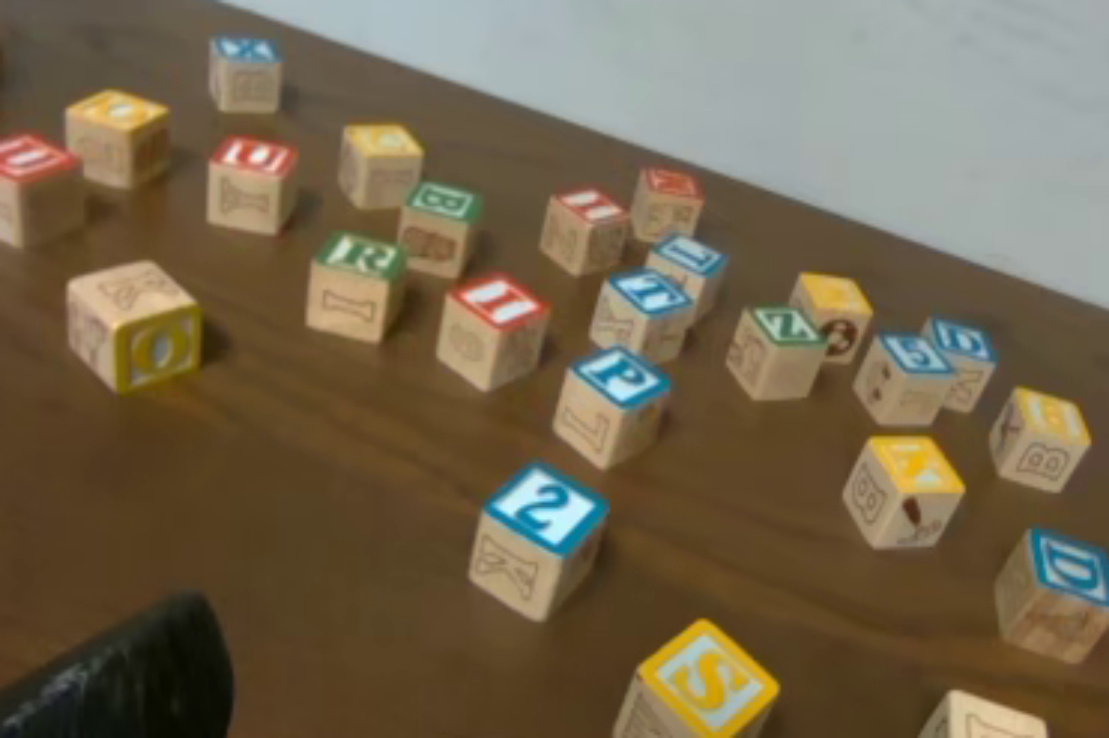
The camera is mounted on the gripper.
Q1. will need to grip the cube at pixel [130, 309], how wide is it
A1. 0.04 m

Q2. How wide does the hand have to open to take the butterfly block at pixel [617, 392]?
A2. 0.04 m, roughly.

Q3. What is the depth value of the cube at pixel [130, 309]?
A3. The depth is 0.32 m.

